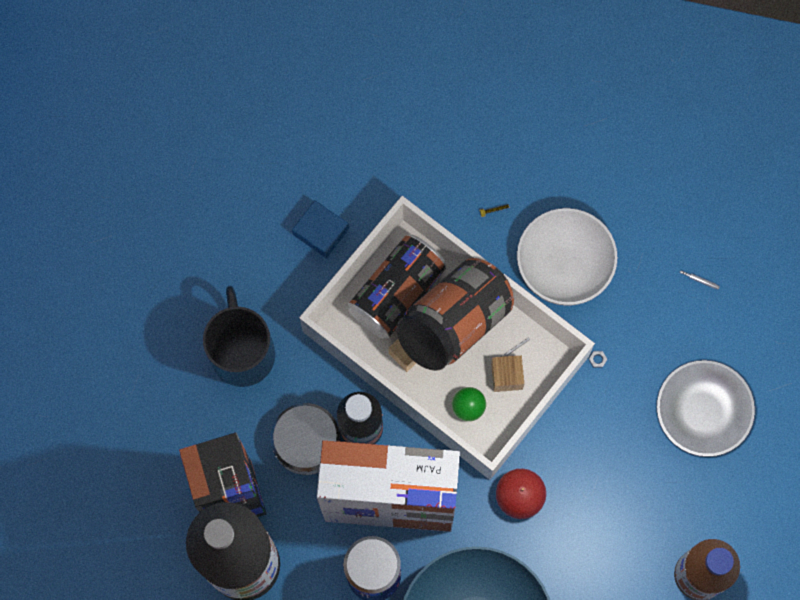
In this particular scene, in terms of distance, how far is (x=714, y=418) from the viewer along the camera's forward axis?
7.477 ft

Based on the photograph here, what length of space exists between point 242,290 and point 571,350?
0.422m

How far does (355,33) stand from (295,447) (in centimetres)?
56.2

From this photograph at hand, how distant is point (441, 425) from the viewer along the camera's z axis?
2.207m

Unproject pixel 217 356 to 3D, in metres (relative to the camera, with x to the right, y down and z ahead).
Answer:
(-0.229, 0.071, 2.303)

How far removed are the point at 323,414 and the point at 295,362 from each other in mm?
89

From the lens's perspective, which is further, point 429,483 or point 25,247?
point 25,247

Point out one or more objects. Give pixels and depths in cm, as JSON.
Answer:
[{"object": "jar", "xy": [455, 314], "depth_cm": 217.9}, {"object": "bowl", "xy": [567, 256], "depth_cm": 233.2}]

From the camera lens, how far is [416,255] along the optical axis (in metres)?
2.266

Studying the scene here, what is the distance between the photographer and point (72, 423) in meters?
2.287

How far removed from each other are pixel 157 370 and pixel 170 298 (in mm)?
94

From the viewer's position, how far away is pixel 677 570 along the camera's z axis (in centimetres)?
220.6

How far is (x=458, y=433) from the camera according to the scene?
89.66 inches

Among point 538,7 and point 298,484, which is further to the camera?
point 538,7

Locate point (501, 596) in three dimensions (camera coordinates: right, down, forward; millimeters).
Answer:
(123, 359, 2224)

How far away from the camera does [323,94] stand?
7.849 ft

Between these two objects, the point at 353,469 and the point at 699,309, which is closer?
the point at 353,469

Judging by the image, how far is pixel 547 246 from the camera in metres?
2.334
